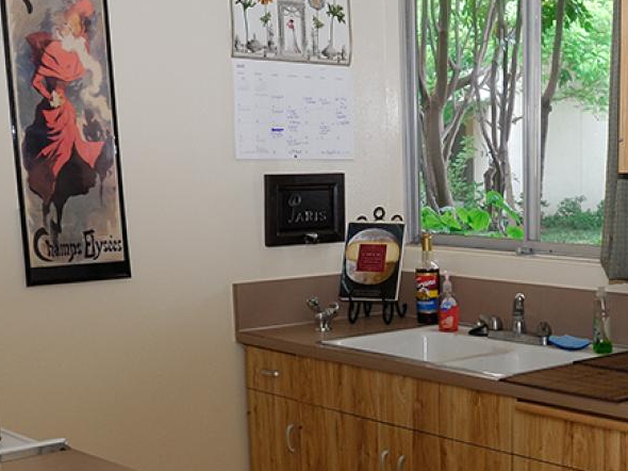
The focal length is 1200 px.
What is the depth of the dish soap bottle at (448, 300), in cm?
383.8
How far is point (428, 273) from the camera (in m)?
3.928
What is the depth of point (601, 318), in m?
3.422
